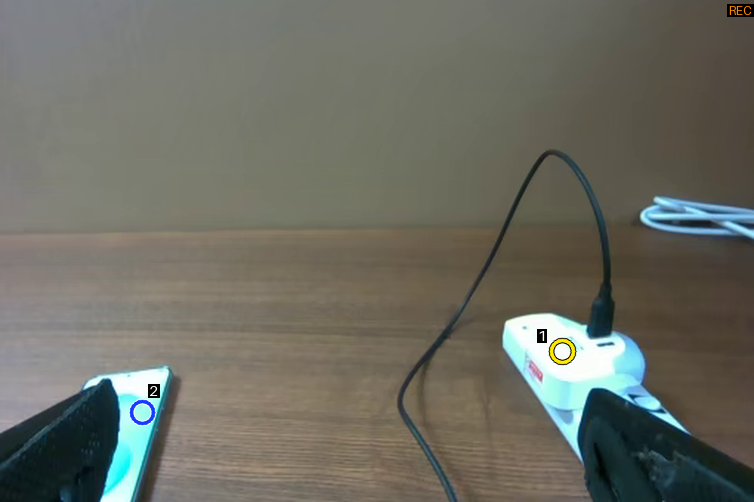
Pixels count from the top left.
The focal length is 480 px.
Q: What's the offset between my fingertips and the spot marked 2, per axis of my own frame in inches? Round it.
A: Left 6 inches, down 7 inches, forward 7 inches.
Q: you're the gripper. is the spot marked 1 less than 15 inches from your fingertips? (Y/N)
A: Y.
